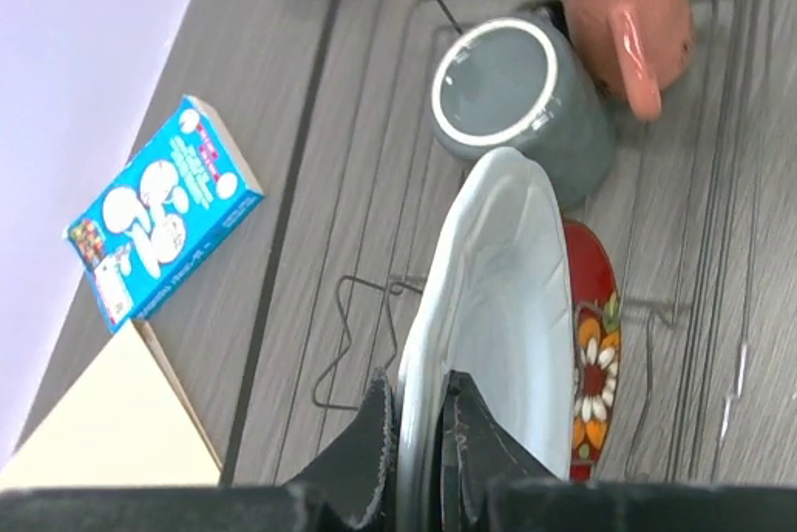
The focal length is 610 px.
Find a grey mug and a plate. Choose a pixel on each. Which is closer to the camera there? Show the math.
Grey mug: pixel (510, 85), depth: about 31.2 cm
Plate: pixel (493, 320), depth: about 18.0 cm
Comparison: 18.0 < 31.2
Closer to the camera: plate
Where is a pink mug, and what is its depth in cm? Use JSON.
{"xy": [627, 6], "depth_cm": 30.3}
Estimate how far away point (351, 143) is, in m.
0.497
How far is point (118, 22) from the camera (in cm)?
59.1
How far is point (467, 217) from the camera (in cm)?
13.0
